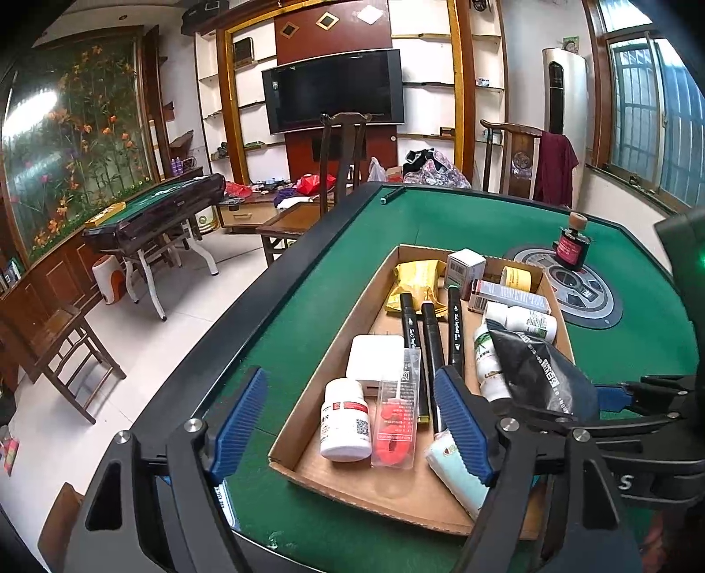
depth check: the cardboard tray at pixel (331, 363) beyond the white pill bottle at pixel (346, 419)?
yes
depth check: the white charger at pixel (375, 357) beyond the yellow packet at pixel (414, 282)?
no
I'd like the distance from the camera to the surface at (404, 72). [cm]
Roughly 163.3 cm from the viewpoint.
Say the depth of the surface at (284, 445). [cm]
Somewhere near 15.6 cm.
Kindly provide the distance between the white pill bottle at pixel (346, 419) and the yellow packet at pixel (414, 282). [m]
Roughly 0.175 m in a straight line.
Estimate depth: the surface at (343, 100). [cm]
182.9 cm, roughly.
